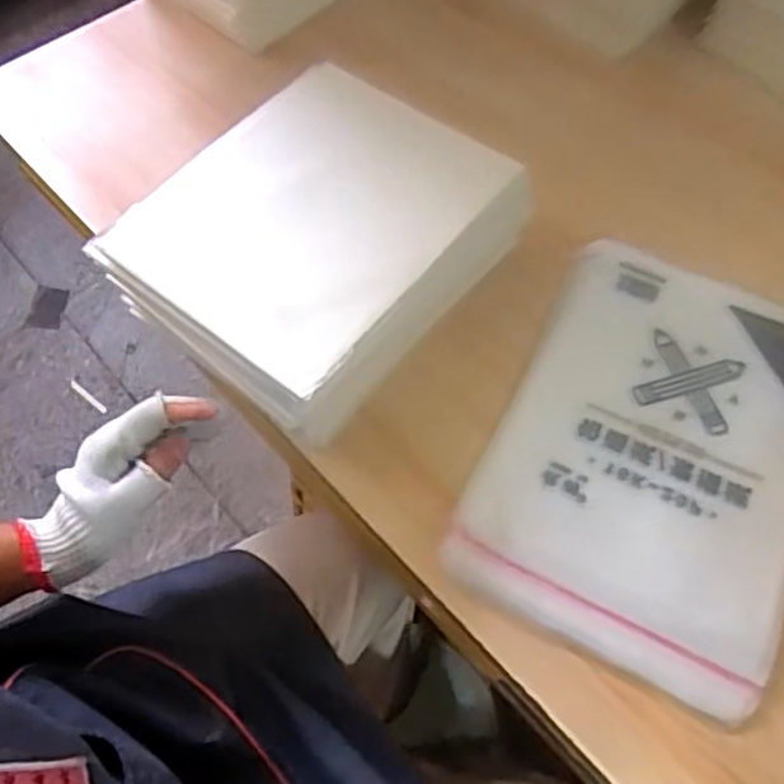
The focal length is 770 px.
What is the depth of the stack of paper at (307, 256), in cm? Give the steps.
Endpoints: (424, 113), (193, 356)
Actual size: about 25.8 cm
Size in the image = sqrt((424 - 193)^2 + (356 - 113)^2) = 335 px
Distance from the camera = focal length * actual size / size in the image = 770 * 25.8 / 335 = 59.3 cm
